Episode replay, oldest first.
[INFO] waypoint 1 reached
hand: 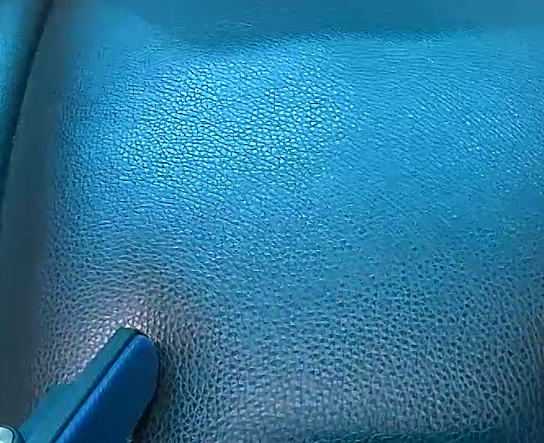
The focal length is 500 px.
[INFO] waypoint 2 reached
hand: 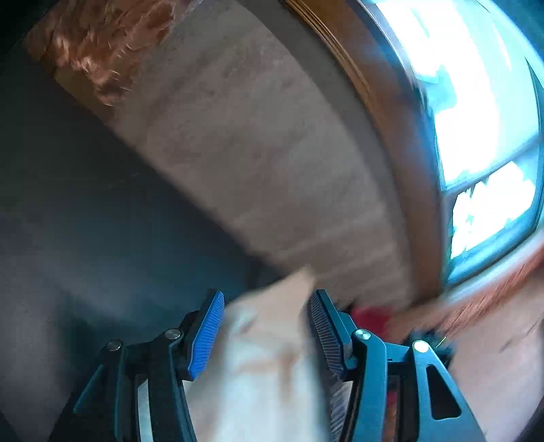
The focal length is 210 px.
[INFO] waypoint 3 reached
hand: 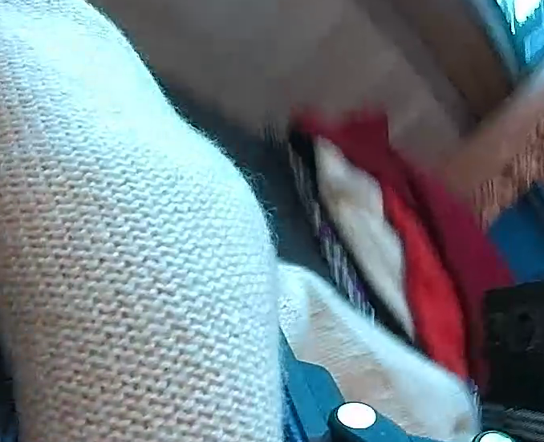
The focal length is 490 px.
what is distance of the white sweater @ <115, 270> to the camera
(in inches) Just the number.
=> 3.0
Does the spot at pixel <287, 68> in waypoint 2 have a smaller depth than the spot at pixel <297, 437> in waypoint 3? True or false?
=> false
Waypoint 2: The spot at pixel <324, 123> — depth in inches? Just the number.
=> 13.1
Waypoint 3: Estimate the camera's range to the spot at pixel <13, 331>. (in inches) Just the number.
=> 2.9
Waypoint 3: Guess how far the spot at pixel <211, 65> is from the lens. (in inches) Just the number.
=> 29.6
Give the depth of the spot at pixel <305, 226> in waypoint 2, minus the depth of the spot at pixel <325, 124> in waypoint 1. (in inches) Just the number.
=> 14.1
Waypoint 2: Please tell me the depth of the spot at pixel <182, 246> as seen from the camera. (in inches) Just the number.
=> 9.6
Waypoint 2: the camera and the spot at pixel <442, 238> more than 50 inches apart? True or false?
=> false
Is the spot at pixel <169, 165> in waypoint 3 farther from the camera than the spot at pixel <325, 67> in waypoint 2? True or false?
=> false
